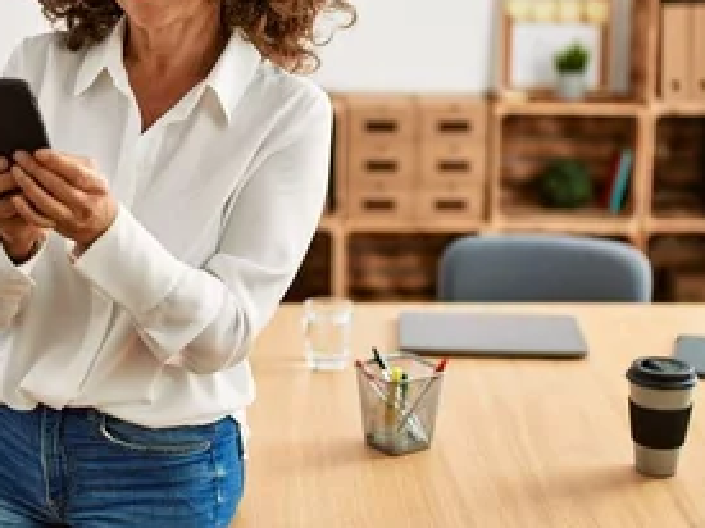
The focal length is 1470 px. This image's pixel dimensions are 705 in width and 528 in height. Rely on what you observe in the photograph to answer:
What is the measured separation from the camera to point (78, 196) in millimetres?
1479

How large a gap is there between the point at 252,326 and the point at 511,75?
3.63 metres

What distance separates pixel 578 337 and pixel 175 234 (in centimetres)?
105

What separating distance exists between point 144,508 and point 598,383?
3.03 feet

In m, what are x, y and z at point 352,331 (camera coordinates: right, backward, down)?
(0.00, -2.59, 0.12)

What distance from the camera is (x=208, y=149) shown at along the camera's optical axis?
1700 mm

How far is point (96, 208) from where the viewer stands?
1490 millimetres

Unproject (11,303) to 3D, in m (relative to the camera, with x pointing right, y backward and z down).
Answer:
(-0.39, -1.69, 0.05)

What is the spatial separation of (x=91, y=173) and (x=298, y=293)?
3.79 metres

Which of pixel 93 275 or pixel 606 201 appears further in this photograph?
pixel 606 201

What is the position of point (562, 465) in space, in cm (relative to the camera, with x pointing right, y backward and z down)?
(29, -203, 27)

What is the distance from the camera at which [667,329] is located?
8.66 feet

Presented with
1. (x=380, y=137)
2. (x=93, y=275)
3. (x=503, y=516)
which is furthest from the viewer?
(x=380, y=137)

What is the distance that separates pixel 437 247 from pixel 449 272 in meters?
2.20

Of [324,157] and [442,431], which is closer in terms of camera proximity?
[324,157]

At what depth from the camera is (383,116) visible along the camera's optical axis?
4.89 meters

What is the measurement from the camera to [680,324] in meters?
2.68

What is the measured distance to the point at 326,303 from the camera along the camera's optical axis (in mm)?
2446

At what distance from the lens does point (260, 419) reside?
86.0 inches

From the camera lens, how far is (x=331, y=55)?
5112 millimetres

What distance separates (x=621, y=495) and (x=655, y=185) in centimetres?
348

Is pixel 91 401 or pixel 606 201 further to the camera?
pixel 606 201

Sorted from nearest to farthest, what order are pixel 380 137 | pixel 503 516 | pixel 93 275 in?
1. pixel 93 275
2. pixel 503 516
3. pixel 380 137
